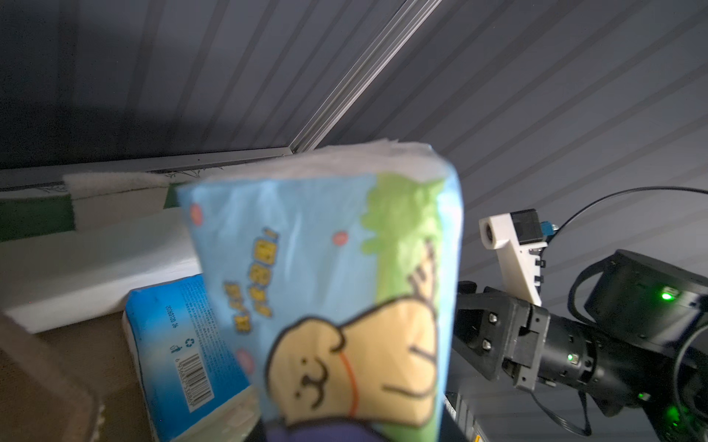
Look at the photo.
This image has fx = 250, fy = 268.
What depth would a depth sensor at the camera report for the spot at pixel x=309, y=106 in inches? A rough figure will do.

21

What depth would a depth sensor at the camera report for the spot at pixel x=149, y=147 in inches? A rough figure will do.

14

What depth would a depth sensor at the camera report for the spot at pixel x=138, y=219 in inches? A rough figure will do.

6

What depth would a depth sensor at the camera report for the spot at pixel x=471, y=314 in inches? A rough figure will do.

9

What depth would a depth sensor at the camera report for the spot at pixel x=509, y=168 in inches? A rough figure will do.

18

What depth would a depth sensor at the camera report for the spot at pixel x=613, y=260 in inches? A rough figure will do.

8

depth from camera for the spot at pixel x=492, y=378
Give it in inches. A rough figure will do.

7

